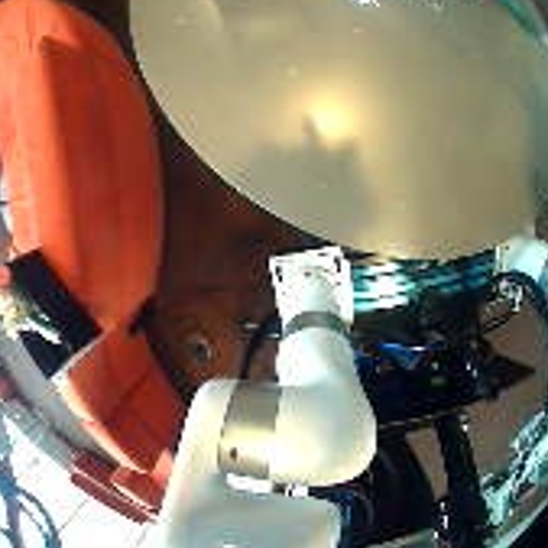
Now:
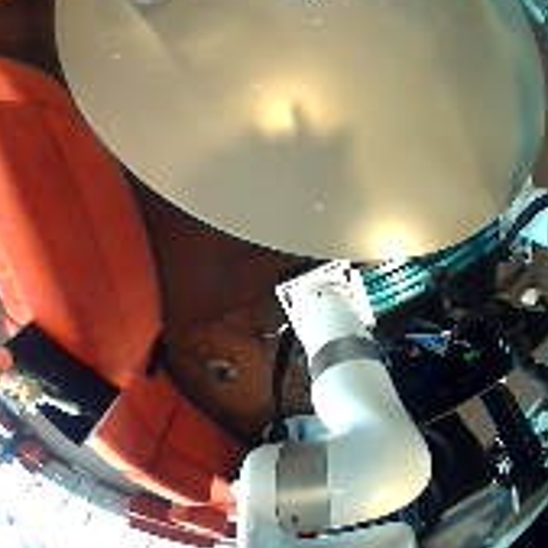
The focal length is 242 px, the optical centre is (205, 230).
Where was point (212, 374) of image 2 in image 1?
[190, 349]
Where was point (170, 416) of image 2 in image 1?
[140, 377]
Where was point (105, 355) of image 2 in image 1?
[97, 296]
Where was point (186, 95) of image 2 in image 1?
[234, 69]
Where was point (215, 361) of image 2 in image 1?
[196, 337]
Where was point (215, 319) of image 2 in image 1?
[206, 295]
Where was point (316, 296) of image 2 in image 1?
[304, 276]
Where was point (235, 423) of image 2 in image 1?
hidden
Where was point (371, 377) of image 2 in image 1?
[336, 347]
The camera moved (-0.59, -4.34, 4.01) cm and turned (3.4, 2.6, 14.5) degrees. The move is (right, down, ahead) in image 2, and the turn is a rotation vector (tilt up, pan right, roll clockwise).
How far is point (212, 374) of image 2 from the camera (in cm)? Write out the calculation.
In image 1: (190, 349)
Lens distortion: too large to triangulate
Depth ≈ 131.0 cm
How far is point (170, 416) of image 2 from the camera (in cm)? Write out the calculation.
In image 1: (140, 377)
Lens distortion: too large to triangulate
Depth ≈ 124.7 cm
